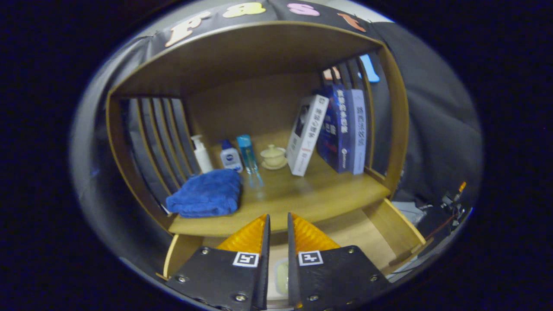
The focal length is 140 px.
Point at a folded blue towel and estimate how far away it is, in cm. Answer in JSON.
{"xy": [206, 193], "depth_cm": 27.2}
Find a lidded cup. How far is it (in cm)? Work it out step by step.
Pixel: (273, 156)
Edge pixels: (261, 158), (285, 155)
Apparent span = sqrt((285 - 261)^2 + (158 - 155)^2) = 24 px
Physical span: about 7.4 cm
Distance = focal length * physical span / apparent span = 140 * 7.4 / 24 = 43.2 cm
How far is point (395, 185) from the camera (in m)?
0.231
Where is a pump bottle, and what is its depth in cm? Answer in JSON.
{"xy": [201, 154], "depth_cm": 42.1}
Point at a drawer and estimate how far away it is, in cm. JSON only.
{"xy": [367, 233], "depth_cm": 26.3}
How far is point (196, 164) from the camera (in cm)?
46.4
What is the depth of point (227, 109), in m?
0.454
